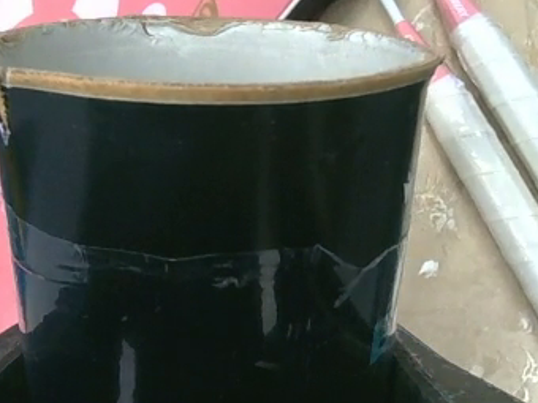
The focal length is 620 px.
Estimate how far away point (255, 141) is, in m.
0.074
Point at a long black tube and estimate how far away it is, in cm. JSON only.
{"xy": [209, 291], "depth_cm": 8.0}
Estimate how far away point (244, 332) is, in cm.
8.3
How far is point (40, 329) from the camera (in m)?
0.093
